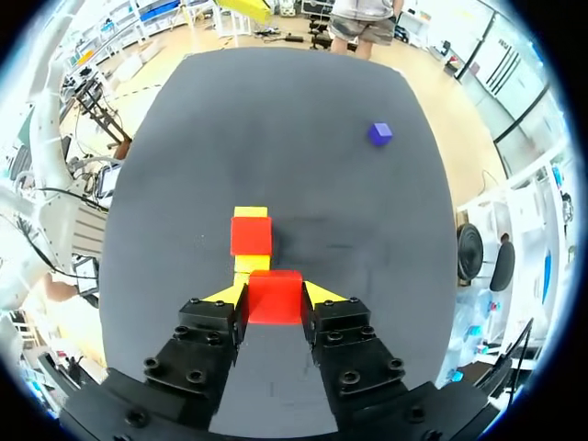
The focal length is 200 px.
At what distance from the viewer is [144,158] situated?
0.293 metres

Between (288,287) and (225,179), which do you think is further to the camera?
(225,179)

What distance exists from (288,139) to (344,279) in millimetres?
235

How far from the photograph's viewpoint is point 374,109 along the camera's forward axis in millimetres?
335

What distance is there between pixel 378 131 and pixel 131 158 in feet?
1.543

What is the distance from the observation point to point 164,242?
10.03 inches

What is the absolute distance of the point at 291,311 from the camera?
0.099 metres

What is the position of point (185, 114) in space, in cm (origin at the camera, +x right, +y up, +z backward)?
(-19.6, 20.2, -32.1)

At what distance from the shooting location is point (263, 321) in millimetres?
98

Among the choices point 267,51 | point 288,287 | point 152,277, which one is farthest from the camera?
point 267,51

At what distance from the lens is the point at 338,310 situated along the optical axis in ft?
0.229

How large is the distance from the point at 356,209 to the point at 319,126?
6.28 inches

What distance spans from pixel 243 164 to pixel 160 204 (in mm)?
152

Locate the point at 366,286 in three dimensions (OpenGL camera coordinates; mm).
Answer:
(119, -103, -245)

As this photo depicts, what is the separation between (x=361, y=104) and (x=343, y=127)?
0.094 meters

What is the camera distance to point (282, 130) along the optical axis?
12.21 inches

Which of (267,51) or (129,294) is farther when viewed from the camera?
(267,51)

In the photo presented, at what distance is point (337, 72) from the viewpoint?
0.368 metres

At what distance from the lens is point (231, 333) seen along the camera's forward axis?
0.210ft

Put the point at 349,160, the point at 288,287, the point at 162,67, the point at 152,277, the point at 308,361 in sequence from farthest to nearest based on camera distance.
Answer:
the point at 162,67 > the point at 349,160 > the point at 152,277 > the point at 308,361 > the point at 288,287

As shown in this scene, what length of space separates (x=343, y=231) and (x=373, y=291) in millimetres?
101

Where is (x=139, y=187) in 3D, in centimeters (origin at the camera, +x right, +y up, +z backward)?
(-25.5, 4.7, -27.7)
